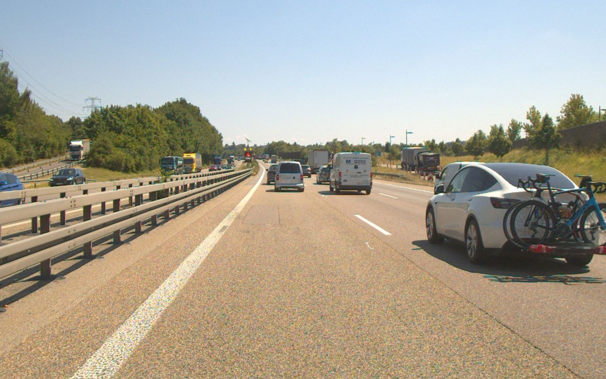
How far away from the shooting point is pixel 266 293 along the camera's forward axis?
320 inches

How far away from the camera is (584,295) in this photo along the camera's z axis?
825 cm

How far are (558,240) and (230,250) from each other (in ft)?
18.7

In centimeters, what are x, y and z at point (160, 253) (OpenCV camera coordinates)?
(-250, 107, 1163)

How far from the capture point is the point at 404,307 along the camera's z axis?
24.5ft

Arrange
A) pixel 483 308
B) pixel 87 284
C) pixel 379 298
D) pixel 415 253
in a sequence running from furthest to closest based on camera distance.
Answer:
1. pixel 415 253
2. pixel 87 284
3. pixel 379 298
4. pixel 483 308

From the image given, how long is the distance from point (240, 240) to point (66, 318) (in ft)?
23.7

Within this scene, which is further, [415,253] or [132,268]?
[415,253]

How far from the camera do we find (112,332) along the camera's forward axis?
616cm

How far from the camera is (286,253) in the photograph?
11861 millimetres

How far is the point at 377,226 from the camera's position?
58.5 feet

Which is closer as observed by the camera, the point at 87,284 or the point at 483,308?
the point at 483,308

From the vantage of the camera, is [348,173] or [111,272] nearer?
[111,272]

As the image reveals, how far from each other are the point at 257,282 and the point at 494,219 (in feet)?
12.2

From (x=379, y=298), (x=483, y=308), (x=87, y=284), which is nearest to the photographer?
(x=483, y=308)

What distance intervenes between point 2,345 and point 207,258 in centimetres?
541

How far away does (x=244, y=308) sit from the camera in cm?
723

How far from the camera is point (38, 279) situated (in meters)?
8.68

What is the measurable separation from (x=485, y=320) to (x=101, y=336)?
379 centimetres

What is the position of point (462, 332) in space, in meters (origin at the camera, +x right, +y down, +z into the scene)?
(1.52, 1.28, 6.35)

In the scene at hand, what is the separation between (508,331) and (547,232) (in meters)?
3.31

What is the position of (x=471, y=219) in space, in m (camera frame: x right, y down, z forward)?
(2.85, 0.48, 11.27)

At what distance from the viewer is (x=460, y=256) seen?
11.7m
